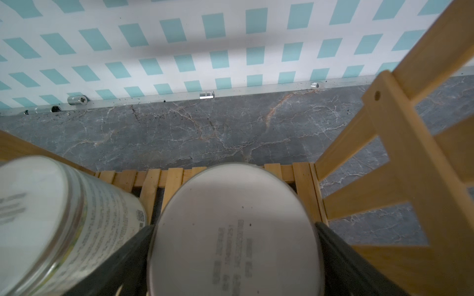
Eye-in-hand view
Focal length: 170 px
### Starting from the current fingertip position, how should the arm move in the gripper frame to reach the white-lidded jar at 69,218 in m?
0.104m left, 0.002m up, 0.010m forward

